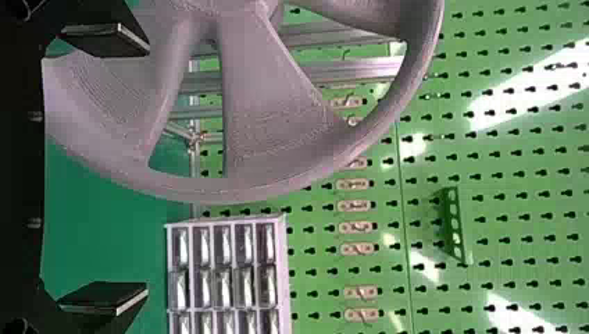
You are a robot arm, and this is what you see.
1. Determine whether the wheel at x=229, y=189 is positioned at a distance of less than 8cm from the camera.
No
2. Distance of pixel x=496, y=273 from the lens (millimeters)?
In camera coordinates, pixel x=496, y=273 has a depth of 675mm.
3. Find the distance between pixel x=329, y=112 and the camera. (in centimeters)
From the lens, pixel x=329, y=112 is about 20.3cm away.
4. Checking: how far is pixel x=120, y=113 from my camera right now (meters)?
The z-distance from the camera to pixel x=120, y=113 is 0.196m.
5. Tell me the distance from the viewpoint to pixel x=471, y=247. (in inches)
The z-distance from the camera to pixel x=471, y=247 is 24.6in.
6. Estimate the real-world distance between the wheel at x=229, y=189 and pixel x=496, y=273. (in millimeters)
The segment joining the wheel at x=229, y=189 and pixel x=496, y=273 has a length of 739mm.
